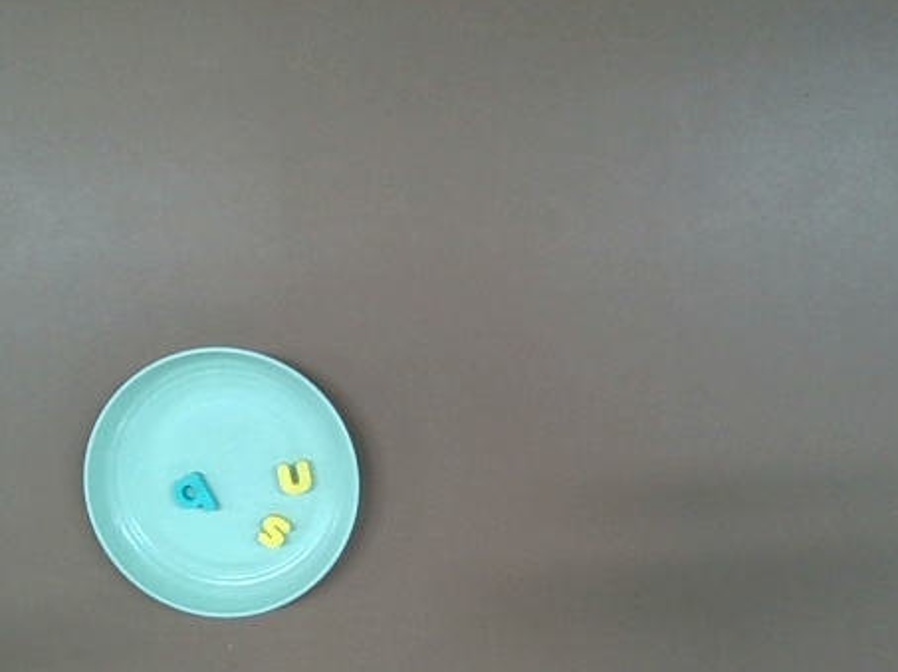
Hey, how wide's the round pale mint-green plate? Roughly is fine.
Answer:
Roughly 20 centimetres.
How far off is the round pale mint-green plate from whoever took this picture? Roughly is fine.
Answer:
Roughly 56 centimetres.
